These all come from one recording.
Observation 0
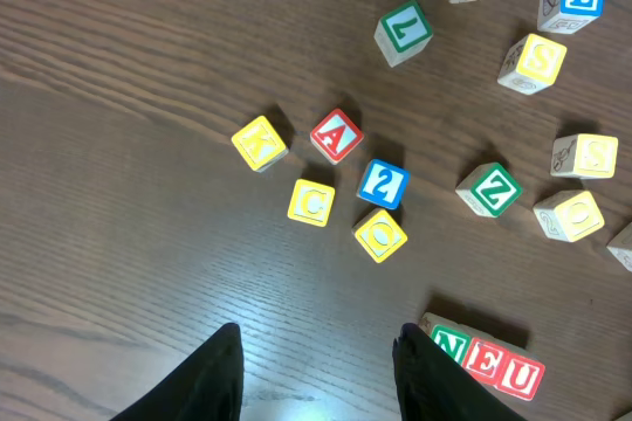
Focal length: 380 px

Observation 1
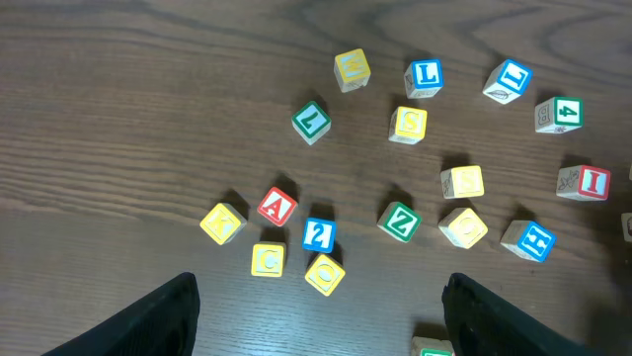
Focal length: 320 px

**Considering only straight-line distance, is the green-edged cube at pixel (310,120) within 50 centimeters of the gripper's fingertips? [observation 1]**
Yes.

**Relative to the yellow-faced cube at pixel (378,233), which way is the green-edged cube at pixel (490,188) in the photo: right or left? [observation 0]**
Right.

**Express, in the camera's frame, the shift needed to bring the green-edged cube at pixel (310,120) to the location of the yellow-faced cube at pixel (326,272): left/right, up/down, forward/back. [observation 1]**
Right 2 centimeters, then down 15 centimeters, then back 2 centimeters.

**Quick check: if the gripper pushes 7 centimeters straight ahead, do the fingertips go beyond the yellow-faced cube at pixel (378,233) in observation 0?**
No.

